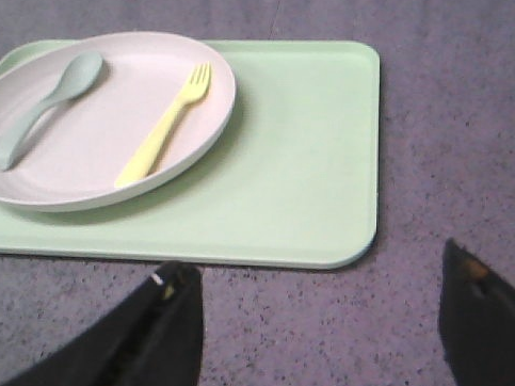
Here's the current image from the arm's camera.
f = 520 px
Viewing the camera frame correctly, on which side of the gripper is the spoon located at (43, 106), left or right?
Left.
To approach the spoon located at (43, 106) from its side facing toward the gripper, should you come in from the right or left, in the camera's view?
Right.
